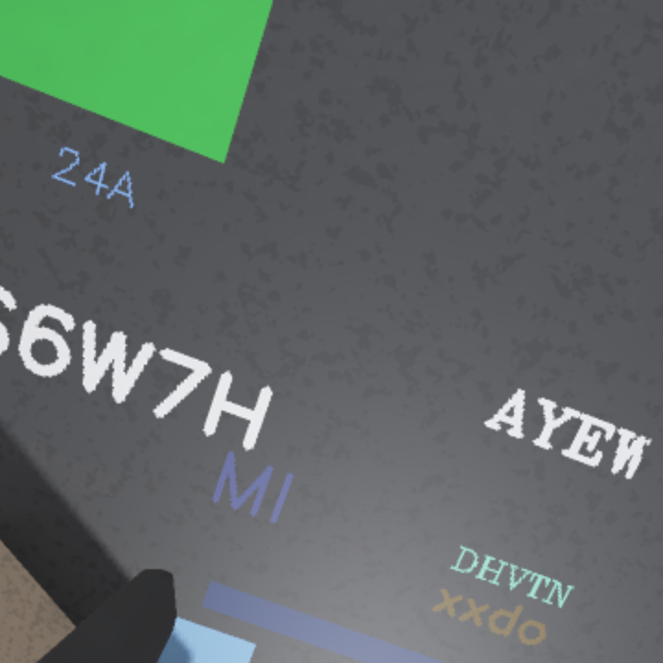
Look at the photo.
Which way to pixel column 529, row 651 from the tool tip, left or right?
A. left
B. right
B

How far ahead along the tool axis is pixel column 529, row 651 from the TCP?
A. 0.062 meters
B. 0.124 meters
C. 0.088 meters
C

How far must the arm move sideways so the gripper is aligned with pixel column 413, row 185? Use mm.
Left: 12 millimeters

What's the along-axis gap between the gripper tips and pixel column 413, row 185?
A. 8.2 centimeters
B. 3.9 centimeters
A

